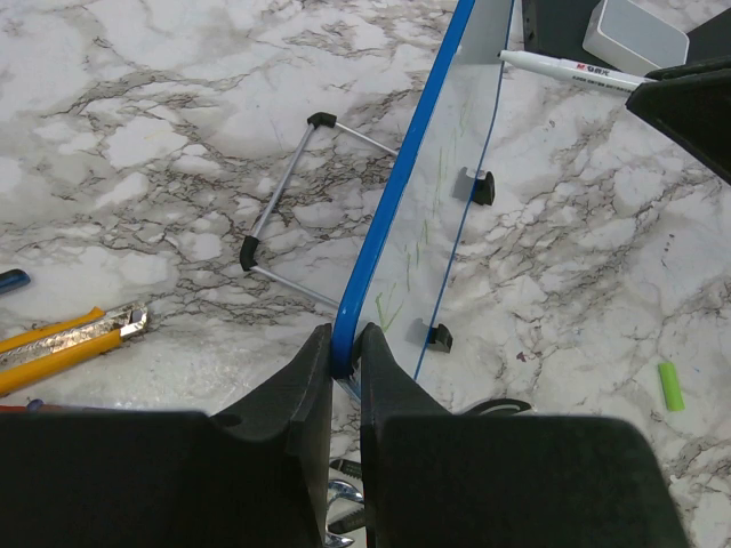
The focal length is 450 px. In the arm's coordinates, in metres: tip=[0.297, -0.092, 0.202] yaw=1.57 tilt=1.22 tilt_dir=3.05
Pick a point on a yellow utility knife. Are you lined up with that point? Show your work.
Yellow utility knife: at (37, 354)
Spot straight below the gripper: (349, 336)
Gap right in the image: about -0.166 m
Gap up in the image: about 0.016 m (as if seen from straight overhead; perspective puts the point's pixel below the landing spot)
Image right, in the arm's axes = (cos(yaw), sin(yaw)) = (cos(1.57), sin(1.57)) = (0.001, 1.000)
Image up, in the arm's axes = (-sin(yaw), cos(yaw)) = (-1.000, 0.001)
Move = gap right * image right + gap up * image up = -0.166 * (0.001, 1.000) + 0.016 * (-1.000, 0.001) = (-0.016, -0.166) m
Target = tip + move = (0.297, -0.092) + (-0.016, -0.166) = (0.281, -0.258) m
Length of the move = sqrt((-0.016)^2 + (-0.166)^2) = 0.167 m
Lined up (within 0.02 m)? 0.167 >= 0.02, so no
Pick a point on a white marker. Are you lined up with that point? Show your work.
White marker: at (585, 74)
Spot straight below the gripper: (349, 336)
Gap right in the image: about 0.113 m
Gap up in the image: about 0.132 m
Image right, in the arm's axes = (cos(yaw), sin(yaw)) = (cos(1.57), sin(1.57)) = (0.001, 1.000)
Image up, in the arm's axes = (-sin(yaw), cos(yaw)) = (-1.000, 0.001)
Move = gap right * image right + gap up * image up = 0.113 * (0.001, 1.000) + 0.132 * (-1.000, 0.001) = (-0.132, 0.113) m
Target = tip + move = (0.297, -0.092) + (-0.132, 0.113) = (0.165, 0.021) m
Length of the move = sqrt((-0.132)^2 + 0.113^2) = 0.174 m
Lined up (within 0.02 m)? 0.174 >= 0.02, so no
